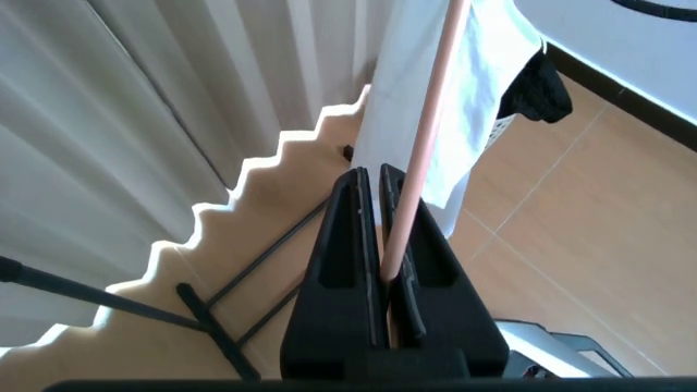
The spot at pixel 209,118 and the spot at pixel 244,155 differ in depth, and the closer of them is the spot at pixel 209,118.
From the spot at pixel 632,307 to the spot at pixel 244,322 it is 131 cm.
The distance from the spot at pixel 192,84 to the spot at pixel 564,305 is 135 cm.
Of the spot at pixel 192,84 and the spot at pixel 632,307, the shallower in depth is the spot at pixel 192,84.
The scene depth at the spot at pixel 564,305 is 120 cm.
Between the spot at pixel 244,322 and the spot at pixel 95,56, the one more in the foreground is the spot at pixel 95,56.
Measured point to point, the spot at pixel 209,118 and the spot at pixel 244,155 are 24 cm apart.
